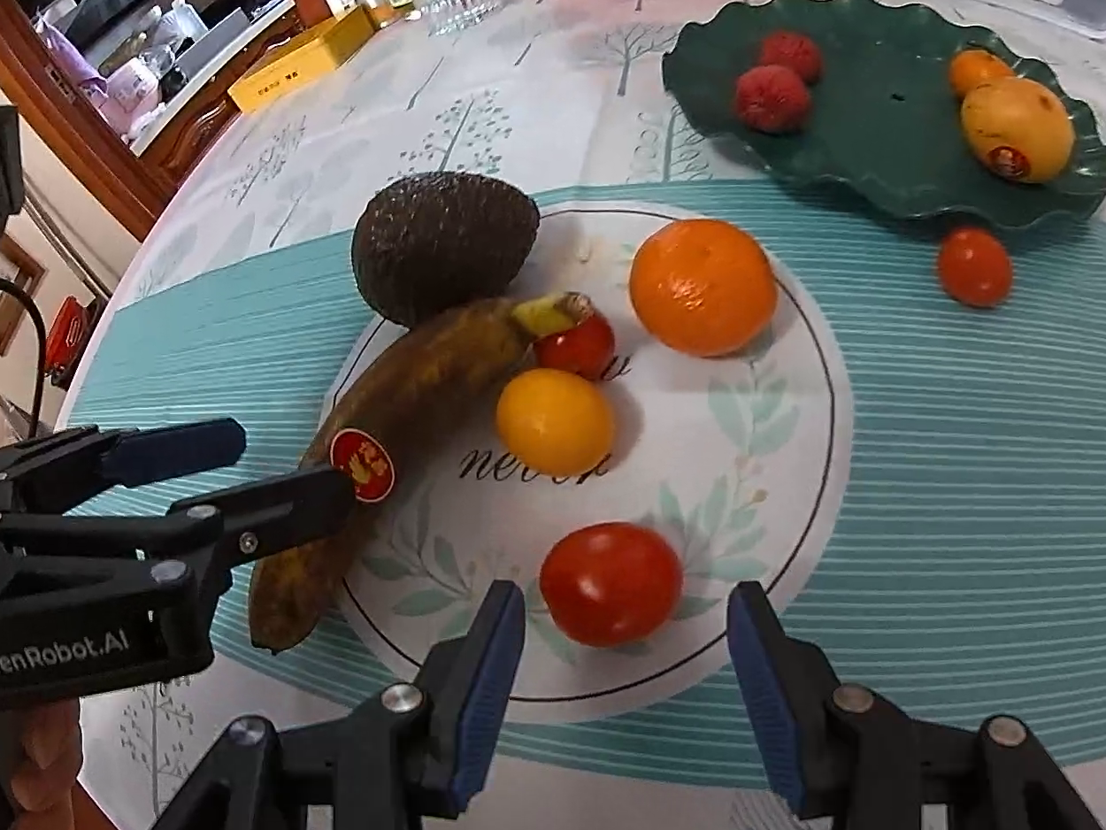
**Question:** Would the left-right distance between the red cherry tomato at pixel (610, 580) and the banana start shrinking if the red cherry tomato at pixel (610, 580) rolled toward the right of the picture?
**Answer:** no

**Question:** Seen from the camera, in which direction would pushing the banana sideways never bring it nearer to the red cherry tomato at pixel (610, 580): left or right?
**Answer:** left

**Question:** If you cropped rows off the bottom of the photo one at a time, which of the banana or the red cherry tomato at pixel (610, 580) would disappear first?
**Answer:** the red cherry tomato

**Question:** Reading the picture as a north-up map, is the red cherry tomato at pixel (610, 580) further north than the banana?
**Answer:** no

